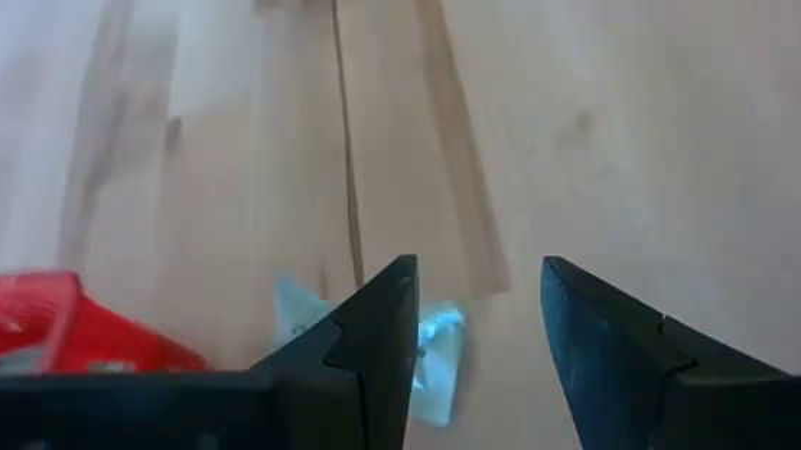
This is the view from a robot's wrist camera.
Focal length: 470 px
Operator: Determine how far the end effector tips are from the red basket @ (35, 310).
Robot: The gap is 11.1 cm.
